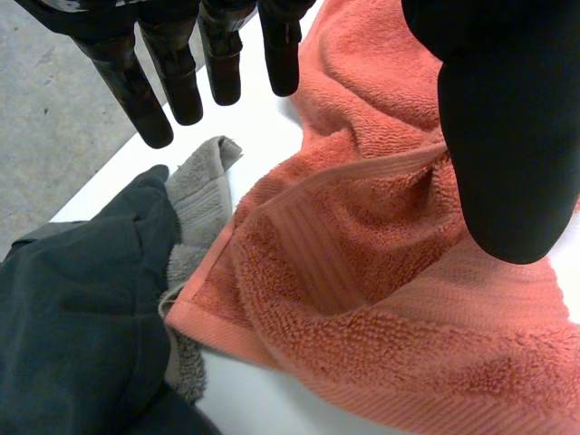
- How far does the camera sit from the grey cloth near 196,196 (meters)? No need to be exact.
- 0.29 meters
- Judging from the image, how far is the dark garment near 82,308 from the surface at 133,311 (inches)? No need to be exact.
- 1 inch
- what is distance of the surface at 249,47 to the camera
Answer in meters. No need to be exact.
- 0.50 meters
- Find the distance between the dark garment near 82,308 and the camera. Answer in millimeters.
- 171 millimeters
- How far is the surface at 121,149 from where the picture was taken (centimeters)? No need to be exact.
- 53 centimeters
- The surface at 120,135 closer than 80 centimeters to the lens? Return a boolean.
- true
